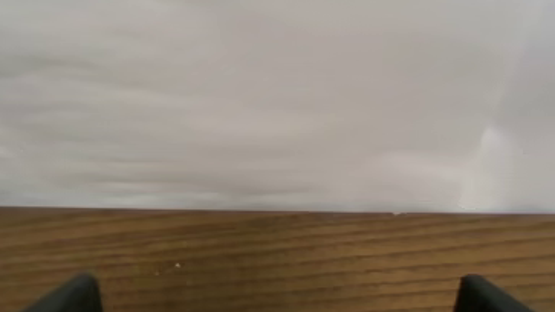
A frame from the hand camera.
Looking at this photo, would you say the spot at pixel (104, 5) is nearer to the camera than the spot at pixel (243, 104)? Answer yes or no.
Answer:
yes
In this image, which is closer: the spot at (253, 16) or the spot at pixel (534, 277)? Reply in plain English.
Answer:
The spot at (253, 16) is closest.
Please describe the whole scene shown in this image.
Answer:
A smooth, white, sheet-like surface fills the upper part of the view, and a brown surface with wood grain runs beneath it. Two blurred, dark gripper tips are visible at the lower left and lower right edges. A few tiny pale specks can be seen on the brown surface.
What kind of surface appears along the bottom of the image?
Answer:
A brown surface with dark, wood-like grain lines appears along the bottom of the image.
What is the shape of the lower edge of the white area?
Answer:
The lower edge of the white area is a nearly straight, horizontal line.
